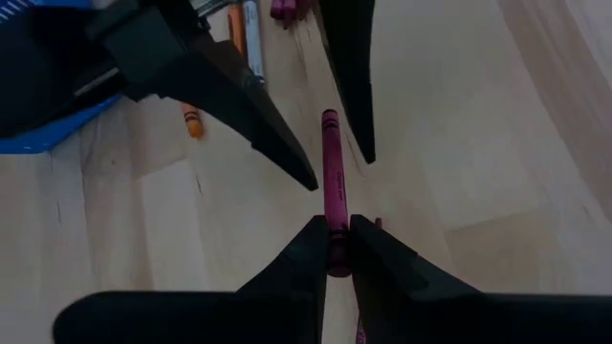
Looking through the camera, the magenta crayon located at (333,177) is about 11.8 cm away.
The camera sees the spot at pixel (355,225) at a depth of 9.4 cm.
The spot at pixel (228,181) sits 19.3 cm from the camera.
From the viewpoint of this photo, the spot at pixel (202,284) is 18.7 cm away.
